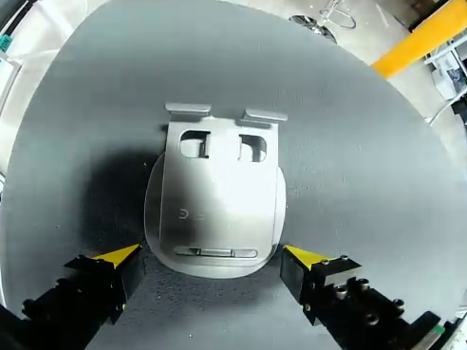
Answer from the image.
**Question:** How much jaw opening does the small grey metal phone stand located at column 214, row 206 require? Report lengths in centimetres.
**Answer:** About 8.2 centimetres

